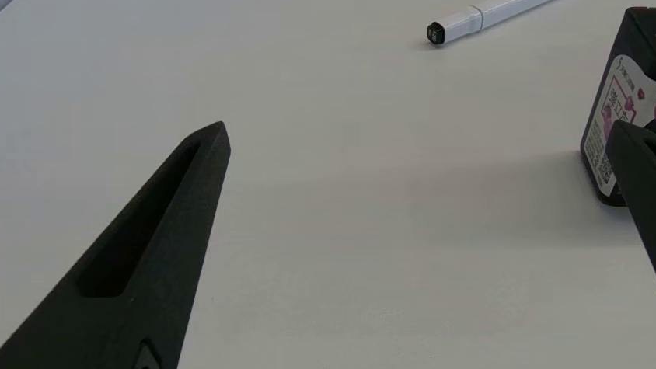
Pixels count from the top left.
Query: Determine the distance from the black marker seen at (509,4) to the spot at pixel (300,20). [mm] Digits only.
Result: 148
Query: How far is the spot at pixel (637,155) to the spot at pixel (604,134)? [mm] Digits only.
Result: 121
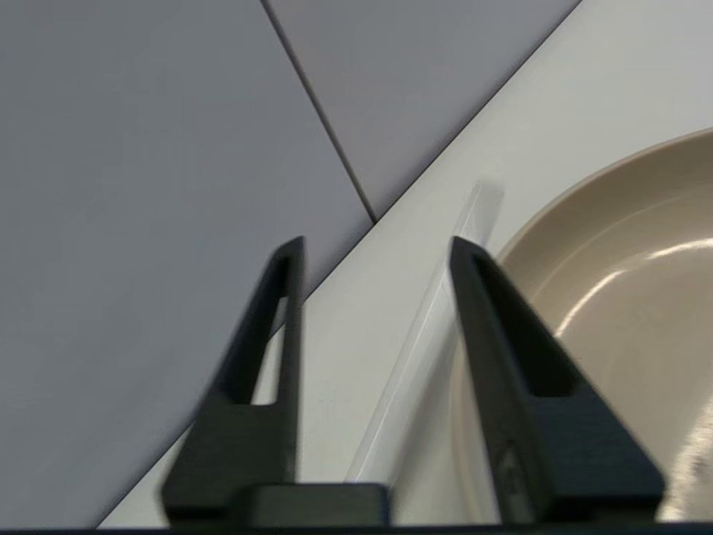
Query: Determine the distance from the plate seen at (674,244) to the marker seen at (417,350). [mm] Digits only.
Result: 114
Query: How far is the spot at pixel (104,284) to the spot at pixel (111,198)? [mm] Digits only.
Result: 37
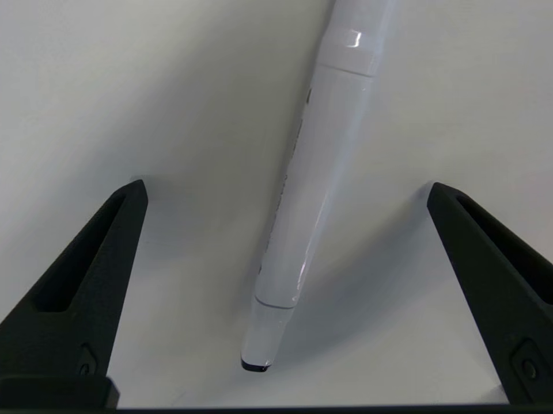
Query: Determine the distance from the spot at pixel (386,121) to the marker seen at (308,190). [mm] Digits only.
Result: 34
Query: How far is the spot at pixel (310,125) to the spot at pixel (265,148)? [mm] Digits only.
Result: 19
